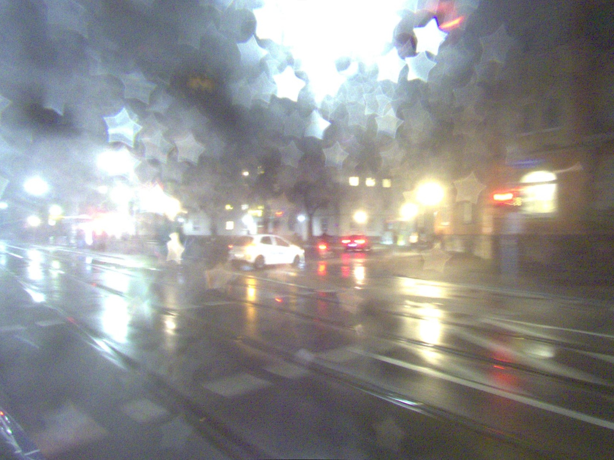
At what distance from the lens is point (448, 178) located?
32560mm

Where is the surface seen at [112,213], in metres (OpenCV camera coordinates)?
(-33.52, -2.73, 65.68)

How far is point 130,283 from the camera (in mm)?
10968

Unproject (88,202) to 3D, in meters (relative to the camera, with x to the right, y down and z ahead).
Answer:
(-36.94, -4.51, 64.48)

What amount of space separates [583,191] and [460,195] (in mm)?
12819

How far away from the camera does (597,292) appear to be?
402 inches

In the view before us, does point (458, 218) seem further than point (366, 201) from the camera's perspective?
No

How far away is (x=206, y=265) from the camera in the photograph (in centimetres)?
1801

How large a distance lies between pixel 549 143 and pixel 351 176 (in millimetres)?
36616

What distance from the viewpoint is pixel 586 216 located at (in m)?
15.0

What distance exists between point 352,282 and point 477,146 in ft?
60.0

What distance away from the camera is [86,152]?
2020cm

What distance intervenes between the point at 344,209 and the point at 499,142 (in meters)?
34.3

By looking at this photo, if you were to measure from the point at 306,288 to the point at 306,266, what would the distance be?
764cm

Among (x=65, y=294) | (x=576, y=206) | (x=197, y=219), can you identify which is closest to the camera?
(x=65, y=294)

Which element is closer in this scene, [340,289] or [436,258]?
[340,289]

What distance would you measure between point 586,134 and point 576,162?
121cm

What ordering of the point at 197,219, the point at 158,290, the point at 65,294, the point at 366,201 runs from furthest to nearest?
the point at 197,219 → the point at 366,201 → the point at 158,290 → the point at 65,294

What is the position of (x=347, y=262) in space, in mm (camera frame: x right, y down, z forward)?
(2192, 1736, 21041)

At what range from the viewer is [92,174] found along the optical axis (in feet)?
214

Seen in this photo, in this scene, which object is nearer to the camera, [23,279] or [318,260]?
[23,279]

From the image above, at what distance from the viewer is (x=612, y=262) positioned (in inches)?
520

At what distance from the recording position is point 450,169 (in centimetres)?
3165
